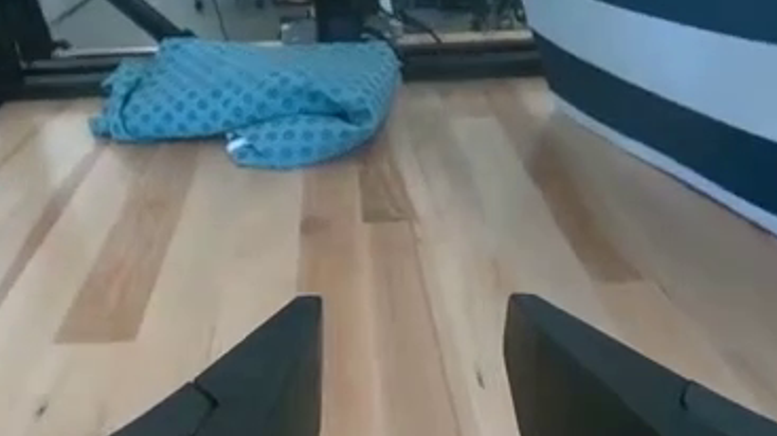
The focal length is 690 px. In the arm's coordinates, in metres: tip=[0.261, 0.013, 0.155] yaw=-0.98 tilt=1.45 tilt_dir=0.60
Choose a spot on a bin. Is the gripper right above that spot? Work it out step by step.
Bin: pixel (771, 53)
Where the gripper would land: below the image
Offset right in the image ≈ 0.197 m
Offset up in the image ≈ 0.249 m
Image right, in the arm's axes = (cos(yaw), sin(yaw)) = (cos(-0.98), sin(-0.98)) = (0.557, -0.830)
Image up, in the arm's axes = (-sin(yaw), cos(yaw)) = (0.830, 0.557)
Move = offset right × image right + offset up × image up = 0.197 × (0.557, -0.830) + 0.249 × (0.830, 0.557) = (0.316, -0.025) m
Target = tip + move = (0.261, 0.013) + (0.316, -0.025) = (0.577, -0.012) m
Length of the move = √(0.316² + (-0.025)²) = 0.317 m
Lined up (within 0.02 m)? 0.317 ≥ 0.02, so no
